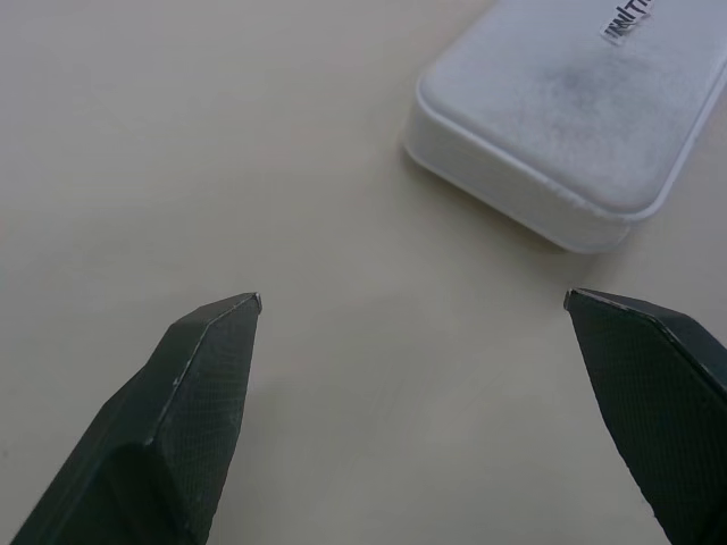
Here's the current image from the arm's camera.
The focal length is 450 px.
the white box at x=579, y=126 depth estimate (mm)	139
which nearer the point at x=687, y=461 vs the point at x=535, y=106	point at x=687, y=461
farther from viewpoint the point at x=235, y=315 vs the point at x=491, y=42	point at x=491, y=42
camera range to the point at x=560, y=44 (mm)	155
